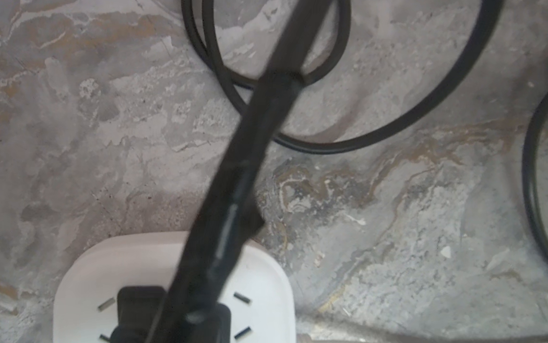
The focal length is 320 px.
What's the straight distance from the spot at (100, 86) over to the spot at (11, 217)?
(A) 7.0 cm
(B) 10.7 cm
A
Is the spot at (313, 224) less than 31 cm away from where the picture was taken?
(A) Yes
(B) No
A
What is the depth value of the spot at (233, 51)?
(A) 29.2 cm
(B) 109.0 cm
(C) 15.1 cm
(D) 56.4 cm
C
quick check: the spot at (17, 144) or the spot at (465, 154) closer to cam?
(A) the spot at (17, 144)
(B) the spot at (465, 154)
A
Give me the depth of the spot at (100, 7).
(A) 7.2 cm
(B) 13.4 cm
B
